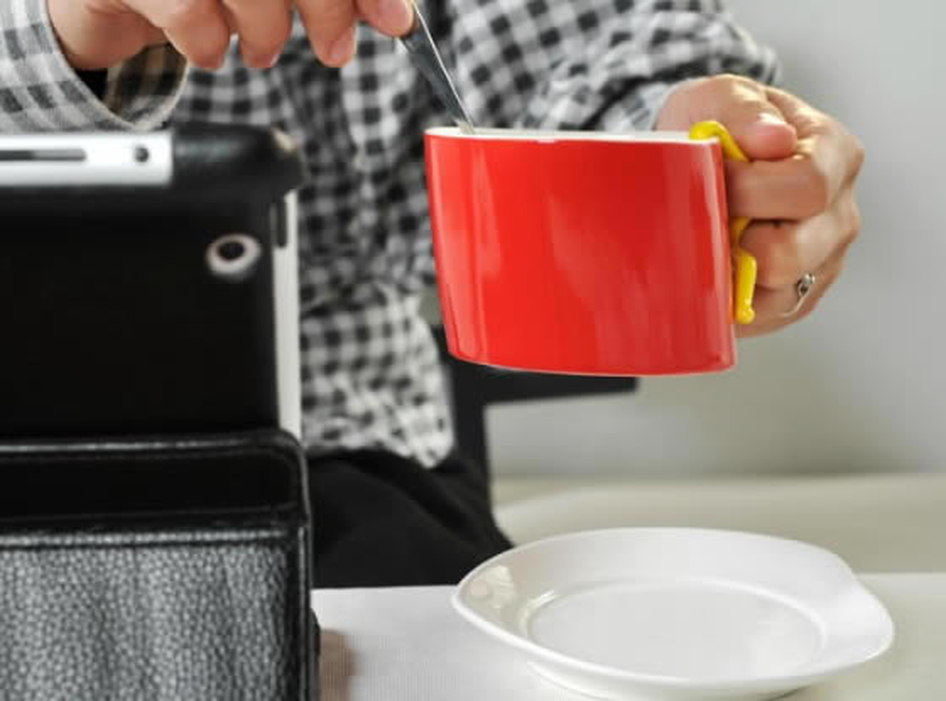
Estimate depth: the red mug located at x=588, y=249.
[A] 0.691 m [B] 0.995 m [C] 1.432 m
A
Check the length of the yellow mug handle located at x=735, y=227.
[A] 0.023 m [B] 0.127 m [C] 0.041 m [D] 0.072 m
D
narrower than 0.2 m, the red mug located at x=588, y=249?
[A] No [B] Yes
B
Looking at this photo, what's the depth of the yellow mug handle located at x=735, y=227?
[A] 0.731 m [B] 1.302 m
A
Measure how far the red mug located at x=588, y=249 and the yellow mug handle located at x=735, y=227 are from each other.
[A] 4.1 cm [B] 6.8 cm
B
